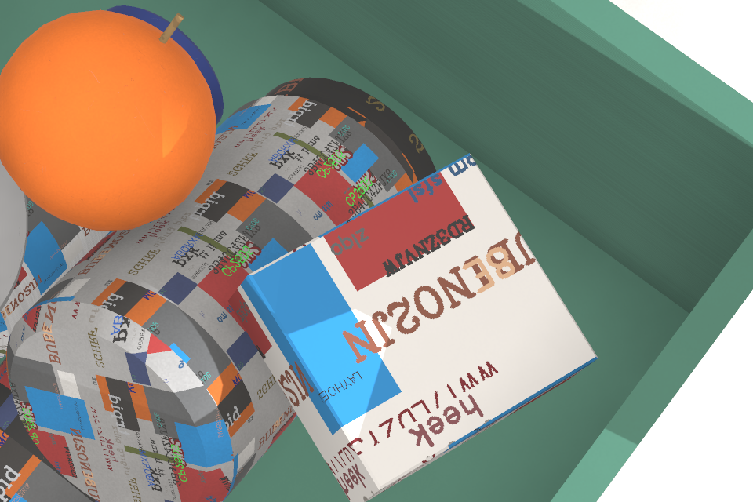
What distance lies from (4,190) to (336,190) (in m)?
0.107

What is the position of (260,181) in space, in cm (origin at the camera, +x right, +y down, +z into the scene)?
(-3.7, -2.2, 81.0)

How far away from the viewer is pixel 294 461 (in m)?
0.933

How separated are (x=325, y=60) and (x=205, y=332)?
22.9cm

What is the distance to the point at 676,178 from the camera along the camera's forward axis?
0.814 metres

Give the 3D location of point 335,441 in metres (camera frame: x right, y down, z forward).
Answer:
(-0.012, 0.057, 0.751)

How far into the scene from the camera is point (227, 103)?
964 mm

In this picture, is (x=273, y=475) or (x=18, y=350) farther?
(x=273, y=475)

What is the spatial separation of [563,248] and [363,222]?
206mm

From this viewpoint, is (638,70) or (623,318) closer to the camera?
(638,70)

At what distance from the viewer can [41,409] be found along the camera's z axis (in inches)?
31.29

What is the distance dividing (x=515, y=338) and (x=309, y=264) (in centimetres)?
6.7

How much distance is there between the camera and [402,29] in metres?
0.876

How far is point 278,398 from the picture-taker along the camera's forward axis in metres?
0.785

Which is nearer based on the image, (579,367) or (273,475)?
(579,367)

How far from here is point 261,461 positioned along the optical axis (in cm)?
93.3

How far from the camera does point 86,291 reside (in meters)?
0.769
